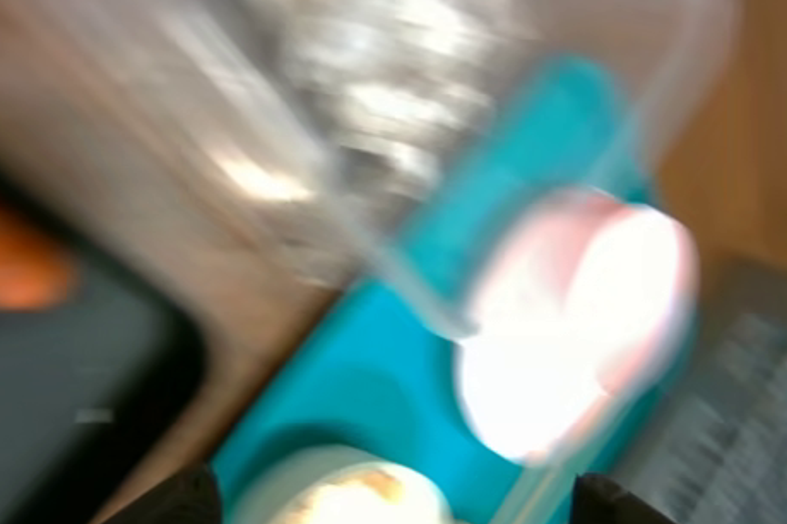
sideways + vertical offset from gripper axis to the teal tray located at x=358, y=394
left by 0.020 m; down by 0.112 m
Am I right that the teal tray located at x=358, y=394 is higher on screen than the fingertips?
yes
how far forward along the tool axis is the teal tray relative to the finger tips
0.180 m
